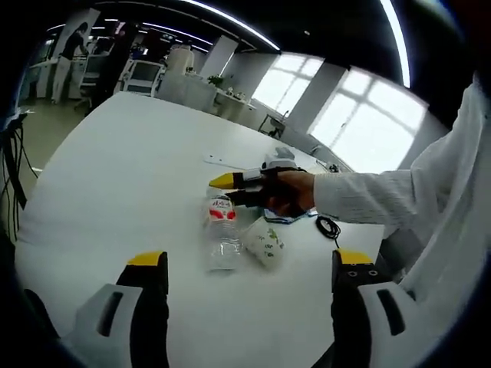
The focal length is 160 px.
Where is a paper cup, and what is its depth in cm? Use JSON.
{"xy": [265, 244], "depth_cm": 25.8}
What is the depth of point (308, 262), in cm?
34.2
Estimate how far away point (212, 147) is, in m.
0.576
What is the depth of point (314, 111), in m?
2.742
